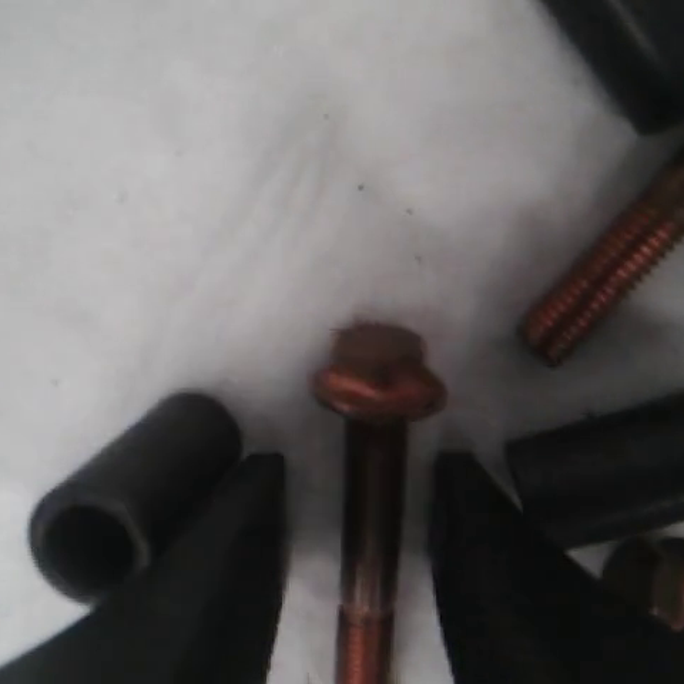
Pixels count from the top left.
- Along whichever side is longest, how long is the black sleeve at (130,492)?
- Best guess, 3.5 cm.
- From this vantage point, how far off is the black sleeve at (130,492)?
- I'd estimate 8.8 cm.
